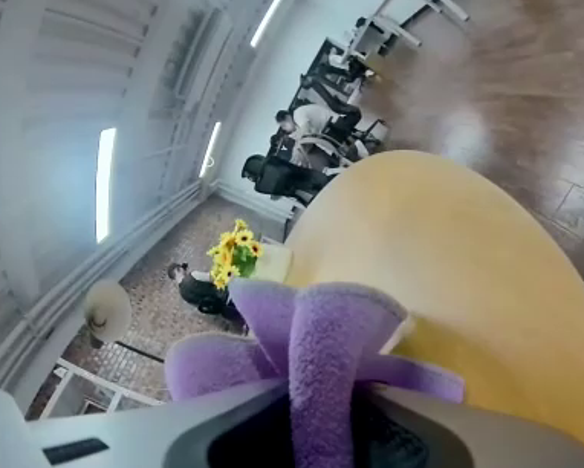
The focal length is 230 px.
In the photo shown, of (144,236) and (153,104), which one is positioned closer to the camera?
(153,104)

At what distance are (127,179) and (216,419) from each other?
384.0 cm

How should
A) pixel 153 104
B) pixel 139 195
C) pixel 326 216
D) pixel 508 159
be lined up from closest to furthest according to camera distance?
pixel 326 216
pixel 508 159
pixel 153 104
pixel 139 195

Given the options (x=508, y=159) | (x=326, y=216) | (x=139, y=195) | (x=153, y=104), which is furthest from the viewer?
(x=139, y=195)

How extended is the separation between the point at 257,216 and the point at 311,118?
12.476 feet

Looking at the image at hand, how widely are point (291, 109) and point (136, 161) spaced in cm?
226.9

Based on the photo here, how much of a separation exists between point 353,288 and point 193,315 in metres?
3.332

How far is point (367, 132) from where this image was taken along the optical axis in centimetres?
246.9

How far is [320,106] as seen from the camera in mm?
2465

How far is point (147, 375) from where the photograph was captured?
2.038 metres

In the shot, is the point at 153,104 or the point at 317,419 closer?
the point at 317,419

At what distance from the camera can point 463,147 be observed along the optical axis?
1.130 meters

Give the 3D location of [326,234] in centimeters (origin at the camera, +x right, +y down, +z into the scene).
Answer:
(5.5, 0.1, 37.1)

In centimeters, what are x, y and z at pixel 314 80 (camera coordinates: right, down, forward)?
(20.6, -173.6, 241.1)

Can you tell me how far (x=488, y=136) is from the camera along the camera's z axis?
3.163 feet

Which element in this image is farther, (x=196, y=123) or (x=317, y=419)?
(x=196, y=123)

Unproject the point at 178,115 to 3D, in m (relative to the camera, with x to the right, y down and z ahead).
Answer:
(-1.888, -1.965, 3.560)

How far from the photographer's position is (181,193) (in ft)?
14.802

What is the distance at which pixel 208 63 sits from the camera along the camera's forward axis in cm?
310.1

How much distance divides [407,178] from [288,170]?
72.08 inches

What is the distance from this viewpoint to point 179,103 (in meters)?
3.425

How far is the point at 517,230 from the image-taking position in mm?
92

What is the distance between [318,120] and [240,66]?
9.000ft
